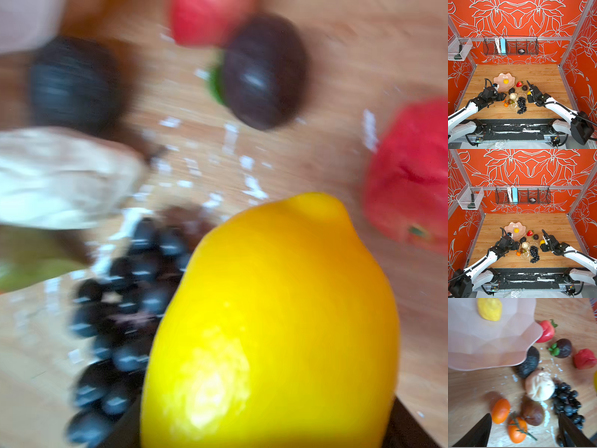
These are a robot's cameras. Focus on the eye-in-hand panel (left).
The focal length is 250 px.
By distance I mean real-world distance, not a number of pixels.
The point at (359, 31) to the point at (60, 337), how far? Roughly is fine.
13 inches
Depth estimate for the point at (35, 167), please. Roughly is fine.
7 inches
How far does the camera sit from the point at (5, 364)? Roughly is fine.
10 inches
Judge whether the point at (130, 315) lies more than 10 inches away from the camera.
no
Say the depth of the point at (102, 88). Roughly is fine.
8 inches
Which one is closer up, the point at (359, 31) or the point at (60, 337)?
the point at (359, 31)
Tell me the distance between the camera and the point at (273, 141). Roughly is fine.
7 inches
